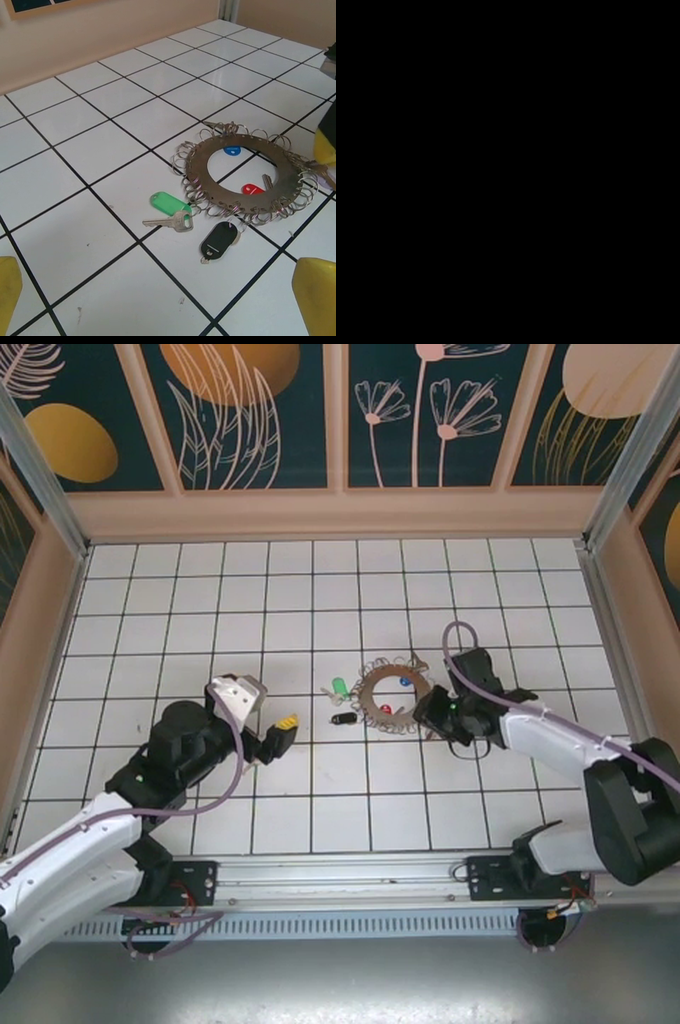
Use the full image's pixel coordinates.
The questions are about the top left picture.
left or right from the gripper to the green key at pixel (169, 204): right
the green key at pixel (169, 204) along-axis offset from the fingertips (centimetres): 19.0
